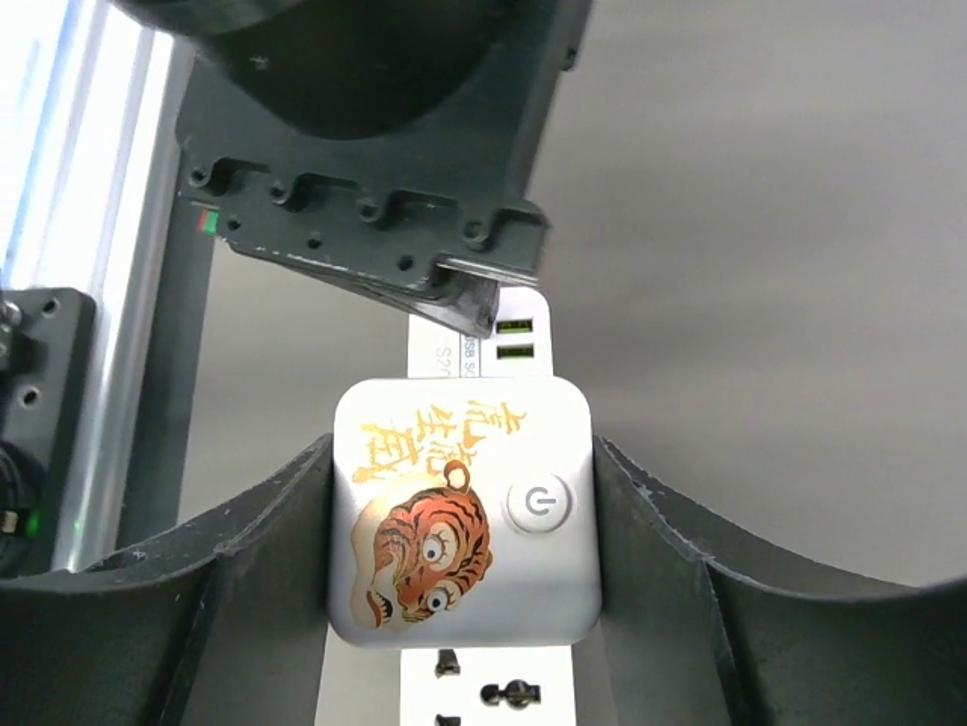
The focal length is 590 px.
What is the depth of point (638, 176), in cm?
24.7
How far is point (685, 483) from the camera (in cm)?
21.0
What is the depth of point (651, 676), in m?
0.10
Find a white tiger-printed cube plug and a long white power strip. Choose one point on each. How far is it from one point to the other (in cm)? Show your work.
White tiger-printed cube plug: at (464, 548), depth ≈ 11.9 cm
Long white power strip: at (515, 351), depth ≈ 20.6 cm
Difference across the image ≈ 4.4 cm
Depth difference = 20.6 - 11.9 = 8.7 cm
Straight-line distance = √(difference across the image² + depth difference²) = √(4.4² + 8.7²) = 9.7 cm
